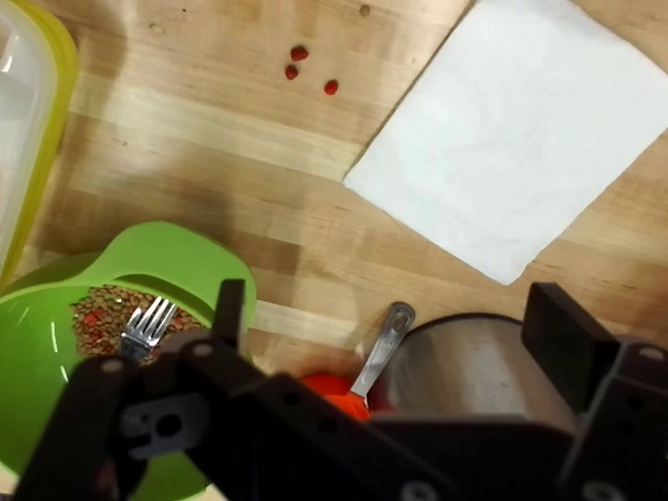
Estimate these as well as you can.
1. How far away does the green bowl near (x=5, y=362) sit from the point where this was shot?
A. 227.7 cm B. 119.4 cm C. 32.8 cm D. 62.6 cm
C
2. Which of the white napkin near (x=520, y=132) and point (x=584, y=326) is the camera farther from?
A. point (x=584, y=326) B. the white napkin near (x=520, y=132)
B
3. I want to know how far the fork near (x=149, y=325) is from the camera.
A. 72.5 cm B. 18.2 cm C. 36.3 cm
C
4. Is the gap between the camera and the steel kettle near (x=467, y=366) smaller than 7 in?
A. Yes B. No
B
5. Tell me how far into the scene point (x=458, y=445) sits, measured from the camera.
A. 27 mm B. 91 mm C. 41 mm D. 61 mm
B
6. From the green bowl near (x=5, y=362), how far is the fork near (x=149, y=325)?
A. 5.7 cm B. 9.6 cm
B
